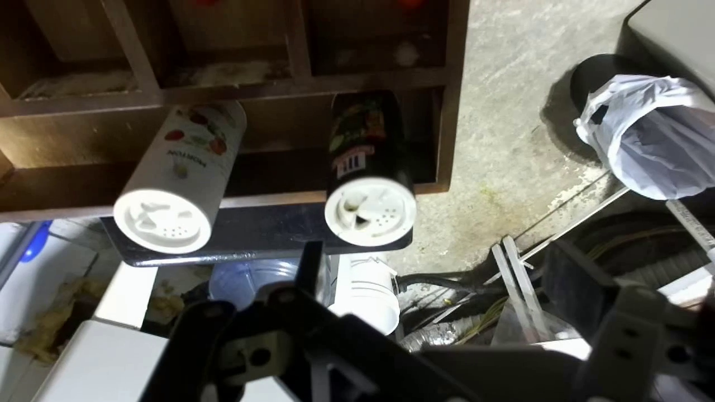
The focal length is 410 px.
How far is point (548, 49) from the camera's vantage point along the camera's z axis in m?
0.882

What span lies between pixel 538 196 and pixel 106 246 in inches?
49.27

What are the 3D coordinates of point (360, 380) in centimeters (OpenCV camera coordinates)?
(0.0, 3.5, 8.2)

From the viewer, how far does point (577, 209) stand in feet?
3.981

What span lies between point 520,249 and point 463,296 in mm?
266

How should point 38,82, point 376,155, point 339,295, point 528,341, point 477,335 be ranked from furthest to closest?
point 477,335
point 339,295
point 528,341
point 38,82
point 376,155

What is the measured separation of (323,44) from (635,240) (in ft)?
4.409

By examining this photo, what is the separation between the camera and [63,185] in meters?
0.259

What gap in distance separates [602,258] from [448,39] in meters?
1.335

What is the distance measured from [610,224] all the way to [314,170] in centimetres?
128.4

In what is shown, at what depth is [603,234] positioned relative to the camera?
1259 mm

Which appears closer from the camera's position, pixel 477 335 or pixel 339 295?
pixel 339 295

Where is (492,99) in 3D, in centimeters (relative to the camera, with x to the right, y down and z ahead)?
(30.9, -24.6, 95.9)

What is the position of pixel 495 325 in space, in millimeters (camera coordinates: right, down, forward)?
(429, 386, 1308)

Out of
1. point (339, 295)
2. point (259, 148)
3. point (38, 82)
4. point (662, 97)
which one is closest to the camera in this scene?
point (38, 82)

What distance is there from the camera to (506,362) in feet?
0.300

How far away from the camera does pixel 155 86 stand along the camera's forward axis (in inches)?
7.49

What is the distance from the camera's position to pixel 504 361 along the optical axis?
0.301 ft

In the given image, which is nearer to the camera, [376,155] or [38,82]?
[376,155]

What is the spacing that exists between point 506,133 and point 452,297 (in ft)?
2.231

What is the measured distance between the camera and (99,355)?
64.2 cm

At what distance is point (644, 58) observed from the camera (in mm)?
844
